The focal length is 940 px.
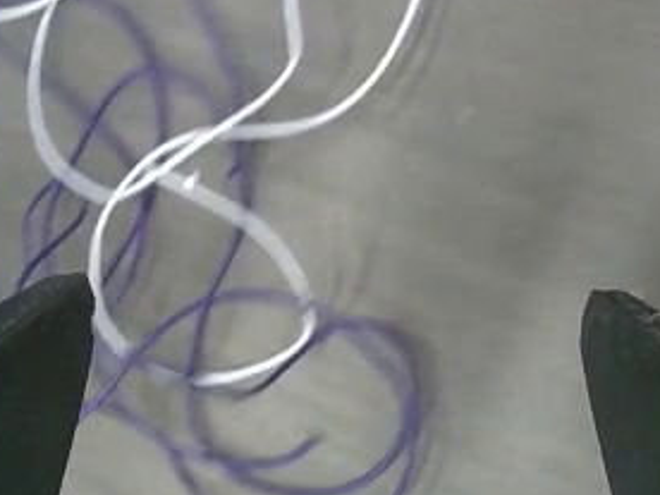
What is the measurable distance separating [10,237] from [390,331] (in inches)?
5.13

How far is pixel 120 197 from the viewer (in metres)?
0.273

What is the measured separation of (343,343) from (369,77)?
2.70 inches

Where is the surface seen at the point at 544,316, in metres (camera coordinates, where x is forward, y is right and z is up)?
(0.220, 0.050, -0.016)

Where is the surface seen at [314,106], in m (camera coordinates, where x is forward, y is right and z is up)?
(0.243, -0.004, 0.037)

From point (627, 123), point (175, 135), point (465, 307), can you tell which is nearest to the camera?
point (627, 123)

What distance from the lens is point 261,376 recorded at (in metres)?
0.257

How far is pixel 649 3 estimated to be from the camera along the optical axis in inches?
7.99

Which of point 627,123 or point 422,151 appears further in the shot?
point 422,151

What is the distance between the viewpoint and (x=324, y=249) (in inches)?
9.65

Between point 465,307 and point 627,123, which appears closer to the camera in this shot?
point 627,123

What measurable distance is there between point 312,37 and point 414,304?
0.243 ft

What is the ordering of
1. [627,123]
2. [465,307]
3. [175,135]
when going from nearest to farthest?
[627,123] → [465,307] → [175,135]

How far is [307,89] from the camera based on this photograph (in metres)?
0.243

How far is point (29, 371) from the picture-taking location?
0.124m

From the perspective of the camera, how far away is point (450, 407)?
0.233 m

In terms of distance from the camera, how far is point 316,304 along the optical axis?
248 millimetres

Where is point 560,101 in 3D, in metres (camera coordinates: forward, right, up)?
(0.214, 0.053, 0.034)

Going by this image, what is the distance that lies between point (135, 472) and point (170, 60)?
120 mm

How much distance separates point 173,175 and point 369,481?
0.326 feet

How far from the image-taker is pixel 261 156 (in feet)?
0.824
